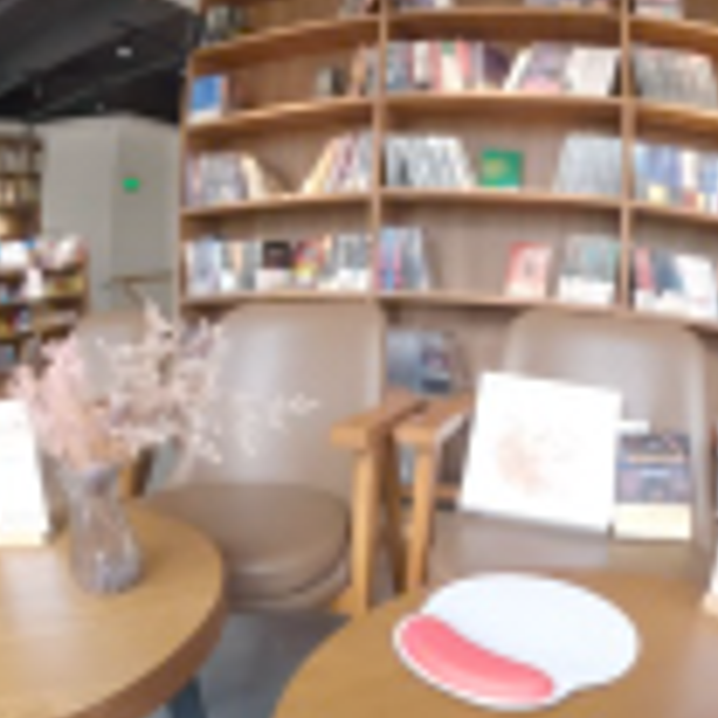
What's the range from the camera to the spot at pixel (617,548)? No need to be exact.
I'd say 98 centimetres.
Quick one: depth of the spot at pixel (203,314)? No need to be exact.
About 276 centimetres.
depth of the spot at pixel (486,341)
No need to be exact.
It's 244 centimetres away.
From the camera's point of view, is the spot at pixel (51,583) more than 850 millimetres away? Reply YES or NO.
NO.
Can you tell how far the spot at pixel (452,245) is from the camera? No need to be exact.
243 centimetres.
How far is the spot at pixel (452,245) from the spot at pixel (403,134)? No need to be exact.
Somewhere around 51 centimetres.
